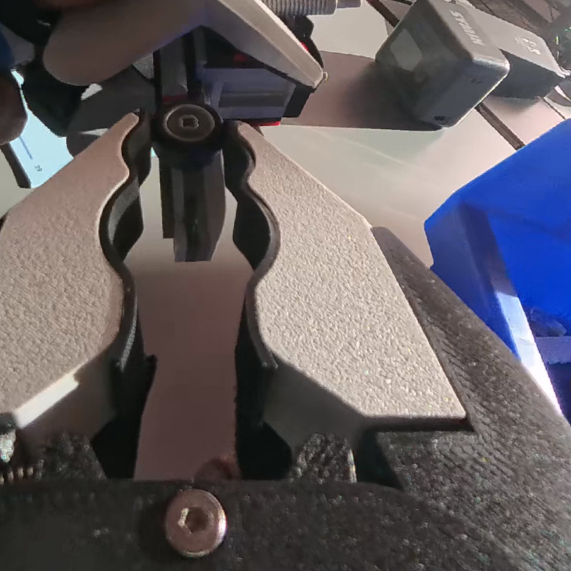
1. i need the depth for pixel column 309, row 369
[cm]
7.6
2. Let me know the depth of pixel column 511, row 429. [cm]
7.5
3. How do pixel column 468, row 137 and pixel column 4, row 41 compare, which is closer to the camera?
pixel column 4, row 41
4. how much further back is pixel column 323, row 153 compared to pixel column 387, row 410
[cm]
22.7
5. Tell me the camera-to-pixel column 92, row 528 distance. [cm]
5.4
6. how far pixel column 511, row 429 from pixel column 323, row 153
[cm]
24.6
